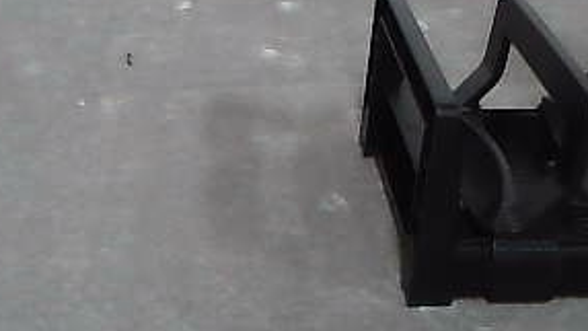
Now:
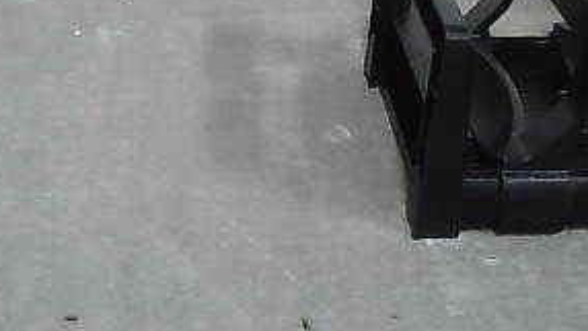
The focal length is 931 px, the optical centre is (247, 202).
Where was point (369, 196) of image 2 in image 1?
[364, 264]
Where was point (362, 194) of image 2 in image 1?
[358, 262]
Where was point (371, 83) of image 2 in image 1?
[365, 153]
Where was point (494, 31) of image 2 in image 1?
[484, 104]
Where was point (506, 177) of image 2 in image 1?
[497, 246]
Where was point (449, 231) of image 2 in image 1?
[442, 299]
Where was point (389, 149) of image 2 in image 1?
[384, 217]
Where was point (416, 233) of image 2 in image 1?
[410, 301]
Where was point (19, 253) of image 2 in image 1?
[23, 320]
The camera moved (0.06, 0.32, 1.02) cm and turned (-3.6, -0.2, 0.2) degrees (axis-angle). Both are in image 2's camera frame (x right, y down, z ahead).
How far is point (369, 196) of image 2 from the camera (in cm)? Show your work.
Same point in image 1: (364, 264)
Lens distortion: small
With the camera's turn undone = (364, 264) rotated by (3.6, 0.2, -0.2) degrees = (367, 205)
Disparity in y = 205 - 196 = 9 px, too small to triangulate
Depth by eye ≈ 34.2 cm
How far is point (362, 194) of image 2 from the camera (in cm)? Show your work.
Same point in image 1: (358, 262)
Lens distortion: small
With the camera's turn undone = (358, 262) rotated by (3.6, 0.2, -0.2) degrees = (361, 203)
Disparity in y = 203 - 194 = 9 px, too small to triangulate
Depth by eye ≈ 34.3 cm
